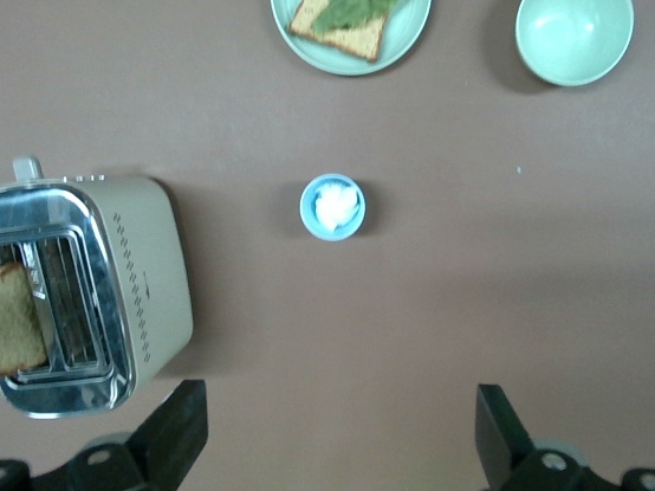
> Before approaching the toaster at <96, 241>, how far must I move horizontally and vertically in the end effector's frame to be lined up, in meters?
It's 0.266 meters to the left and 0.030 meters up.
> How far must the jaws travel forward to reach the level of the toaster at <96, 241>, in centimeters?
The toaster at <96, 241>: 29.6 centimeters.
